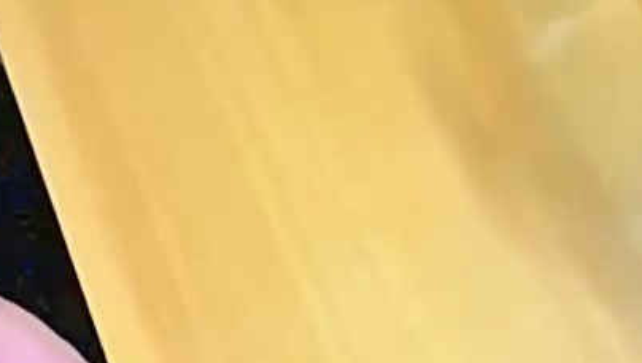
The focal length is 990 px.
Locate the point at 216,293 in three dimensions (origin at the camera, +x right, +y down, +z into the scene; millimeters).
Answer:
(-39, 42, 370)

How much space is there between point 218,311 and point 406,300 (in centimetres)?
7.1

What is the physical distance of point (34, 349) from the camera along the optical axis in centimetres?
18.7

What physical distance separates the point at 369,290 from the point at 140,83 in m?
0.125

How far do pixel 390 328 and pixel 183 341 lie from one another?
0.079 meters

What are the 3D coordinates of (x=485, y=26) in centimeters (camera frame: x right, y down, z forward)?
(5.8, -5.6, 36.1)

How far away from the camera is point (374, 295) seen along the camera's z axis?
35.0 centimetres

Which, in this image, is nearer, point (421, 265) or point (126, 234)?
point (421, 265)

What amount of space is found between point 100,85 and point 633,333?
8.57 inches

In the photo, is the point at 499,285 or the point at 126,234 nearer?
the point at 499,285

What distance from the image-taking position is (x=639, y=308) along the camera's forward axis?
1.107ft

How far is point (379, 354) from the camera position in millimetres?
341

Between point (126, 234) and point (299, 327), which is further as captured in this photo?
point (126, 234)

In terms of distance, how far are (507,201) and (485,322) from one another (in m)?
0.042

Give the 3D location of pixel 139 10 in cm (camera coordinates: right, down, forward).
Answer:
(-7.2, -6.8, 38.5)

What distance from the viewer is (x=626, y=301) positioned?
33.8 centimetres

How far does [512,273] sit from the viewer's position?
34.1 centimetres

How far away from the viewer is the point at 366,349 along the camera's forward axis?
34.4cm

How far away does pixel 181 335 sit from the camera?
1.214 ft

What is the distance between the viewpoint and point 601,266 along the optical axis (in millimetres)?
342
